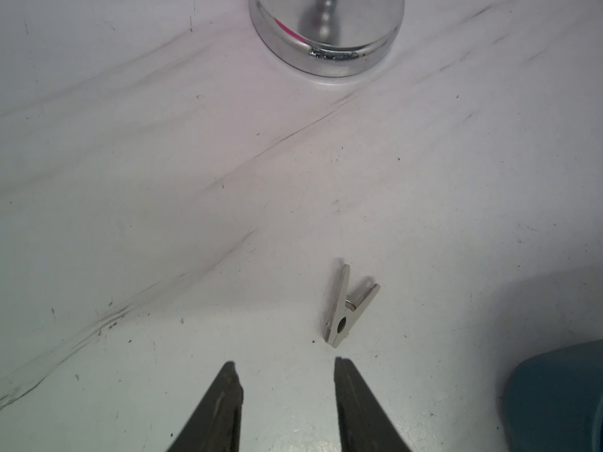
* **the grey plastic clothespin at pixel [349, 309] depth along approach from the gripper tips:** 0.081m
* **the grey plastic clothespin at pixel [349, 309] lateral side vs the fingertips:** right
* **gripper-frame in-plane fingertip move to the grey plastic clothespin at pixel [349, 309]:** right: 0.053m / down: 0.050m
